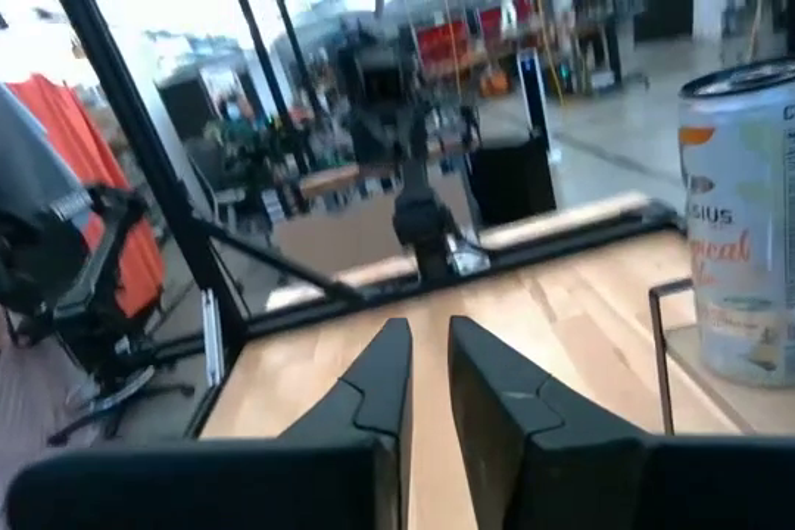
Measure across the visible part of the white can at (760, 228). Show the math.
Actual size ≈ 15.9 cm
Opposite edges: (760, 61), (760, 384)
Size in pixels = 384 − 61 = 323 px
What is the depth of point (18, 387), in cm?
227.1
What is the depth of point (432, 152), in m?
0.541
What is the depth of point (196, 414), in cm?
66.8
